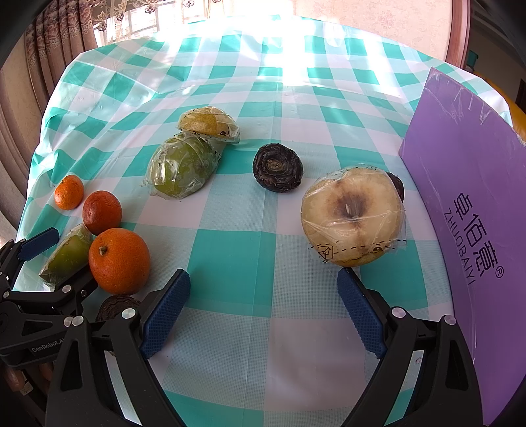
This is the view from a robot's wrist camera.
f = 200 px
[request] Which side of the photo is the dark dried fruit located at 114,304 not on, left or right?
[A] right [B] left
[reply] A
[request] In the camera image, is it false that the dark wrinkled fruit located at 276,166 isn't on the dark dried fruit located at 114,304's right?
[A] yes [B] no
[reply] A
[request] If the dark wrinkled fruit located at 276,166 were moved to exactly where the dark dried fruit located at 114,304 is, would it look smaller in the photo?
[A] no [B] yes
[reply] A
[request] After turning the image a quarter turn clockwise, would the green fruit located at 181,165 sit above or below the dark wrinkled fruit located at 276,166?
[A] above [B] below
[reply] A
